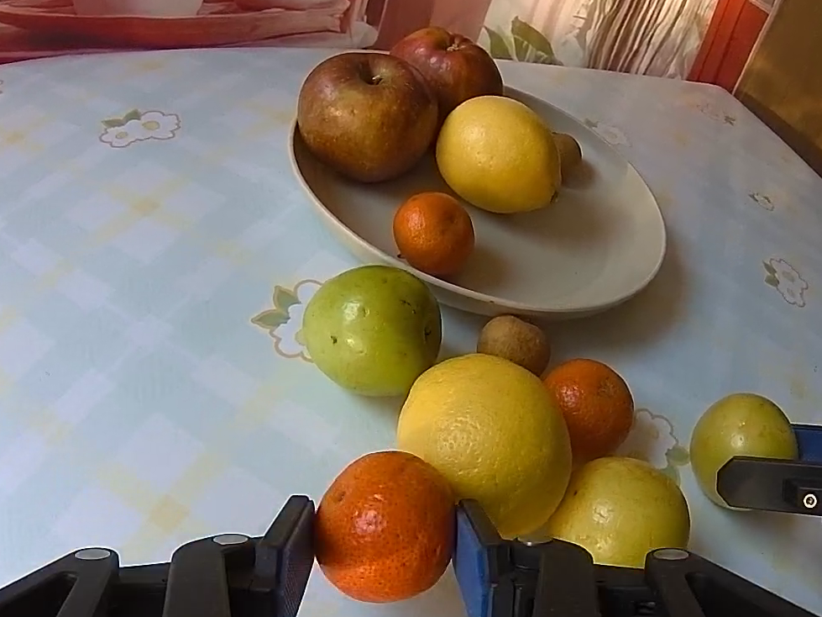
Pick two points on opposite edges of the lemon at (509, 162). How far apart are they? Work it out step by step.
True size ≈ 5.8 cm
Endpoints: (446, 120), (557, 194)
Apparent size = √((557 − 446)² + (194 − 120)²) = 133 px
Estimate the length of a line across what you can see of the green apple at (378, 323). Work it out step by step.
True size ≈ 4.2 cm
Endpoints: (330, 377), (418, 280)
Apparent size = √((418 − 330)² + (377 − 280)²) = 131 px
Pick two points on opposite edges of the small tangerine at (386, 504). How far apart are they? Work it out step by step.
True size ≈ 3.4 cm
Endpoints: (381, 602), (389, 450)
Apparent size = √((389 − 381)² + (602 − 450)²) = 152 px
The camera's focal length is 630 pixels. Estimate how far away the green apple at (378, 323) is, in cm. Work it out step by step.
Depth = focal length × true size / apparent size = 630 × 4.2 / 131 = 20.2 cm
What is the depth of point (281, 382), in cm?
21.0
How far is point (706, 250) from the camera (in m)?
0.32
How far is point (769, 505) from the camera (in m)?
0.18
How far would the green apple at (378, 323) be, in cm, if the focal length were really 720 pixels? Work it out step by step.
Depth = focal length × true size / apparent size = 720 × 4.2 / 131 = 23.1 cm
